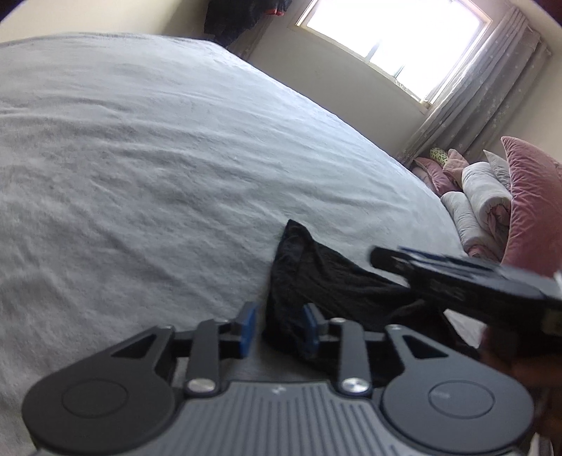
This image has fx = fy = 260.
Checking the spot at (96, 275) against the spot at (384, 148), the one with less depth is the spot at (96, 275).
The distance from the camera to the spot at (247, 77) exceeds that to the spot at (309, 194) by 46 centimeters.
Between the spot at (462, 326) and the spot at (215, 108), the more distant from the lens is the spot at (215, 108).
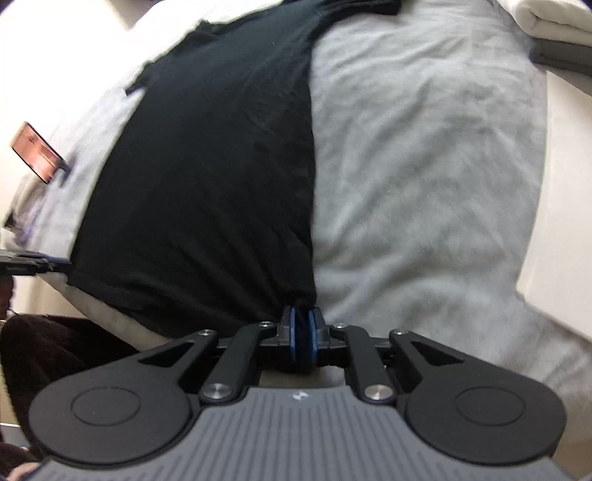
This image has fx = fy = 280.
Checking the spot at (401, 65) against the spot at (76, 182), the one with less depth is the spot at (401, 65).
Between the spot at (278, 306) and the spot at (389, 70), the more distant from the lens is the spot at (389, 70).
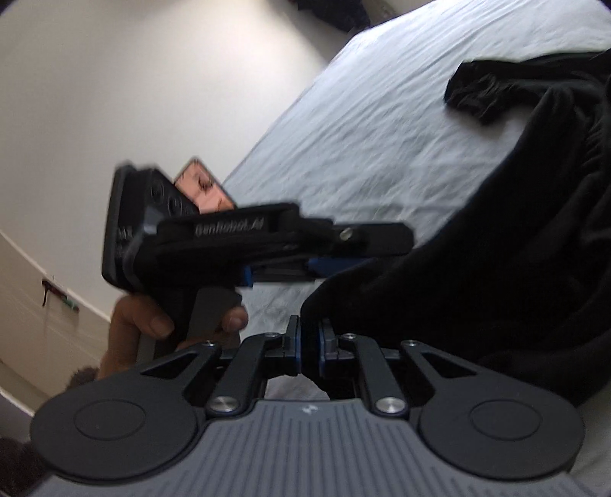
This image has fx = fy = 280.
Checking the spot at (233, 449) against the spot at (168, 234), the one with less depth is the spot at (233, 449).
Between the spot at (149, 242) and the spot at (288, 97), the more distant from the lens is the spot at (288, 97).
